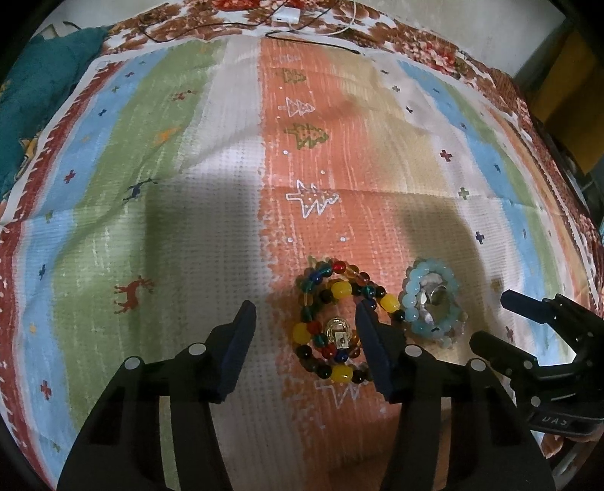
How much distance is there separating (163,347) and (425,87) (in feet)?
1.870

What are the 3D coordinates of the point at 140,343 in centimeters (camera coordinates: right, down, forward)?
(-10.9, 6.2, 11.6)

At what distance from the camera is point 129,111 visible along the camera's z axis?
18.7cm

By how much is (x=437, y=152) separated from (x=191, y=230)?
29.0 cm

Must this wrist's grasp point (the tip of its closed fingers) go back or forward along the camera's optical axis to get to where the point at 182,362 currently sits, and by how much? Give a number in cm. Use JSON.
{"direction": "back", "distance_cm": 6.6}

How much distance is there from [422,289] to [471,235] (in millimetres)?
104

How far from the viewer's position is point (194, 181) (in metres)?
0.158

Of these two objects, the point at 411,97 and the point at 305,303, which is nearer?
the point at 305,303

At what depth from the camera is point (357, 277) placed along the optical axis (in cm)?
15.9

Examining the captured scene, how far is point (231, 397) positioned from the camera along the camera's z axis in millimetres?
117

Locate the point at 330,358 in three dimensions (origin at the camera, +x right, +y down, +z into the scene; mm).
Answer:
(15, 69, 137)

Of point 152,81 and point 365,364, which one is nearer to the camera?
point 365,364

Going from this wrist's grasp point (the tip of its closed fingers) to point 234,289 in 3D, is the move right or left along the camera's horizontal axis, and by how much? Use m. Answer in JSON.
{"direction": "left", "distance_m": 0.046}

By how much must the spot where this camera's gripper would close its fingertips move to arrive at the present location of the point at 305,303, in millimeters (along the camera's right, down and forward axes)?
(0, 0, 16)

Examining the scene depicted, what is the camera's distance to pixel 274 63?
258 millimetres

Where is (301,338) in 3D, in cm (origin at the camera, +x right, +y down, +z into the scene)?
(-0.3, 5.6, 14.0)

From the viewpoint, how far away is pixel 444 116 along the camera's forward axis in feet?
1.002

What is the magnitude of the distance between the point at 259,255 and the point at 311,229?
43 mm

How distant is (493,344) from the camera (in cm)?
10.1

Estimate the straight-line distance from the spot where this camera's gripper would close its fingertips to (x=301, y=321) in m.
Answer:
0.020

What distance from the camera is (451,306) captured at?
170 millimetres

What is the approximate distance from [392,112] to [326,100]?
0.330ft

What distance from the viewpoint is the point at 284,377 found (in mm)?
129

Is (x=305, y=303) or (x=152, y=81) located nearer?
(x=305, y=303)

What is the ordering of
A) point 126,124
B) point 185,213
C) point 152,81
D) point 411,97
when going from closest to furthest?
point 185,213 → point 126,124 → point 152,81 → point 411,97

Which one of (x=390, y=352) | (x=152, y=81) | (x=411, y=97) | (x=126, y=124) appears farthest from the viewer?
(x=411, y=97)

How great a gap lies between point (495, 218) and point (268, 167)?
28.2 centimetres
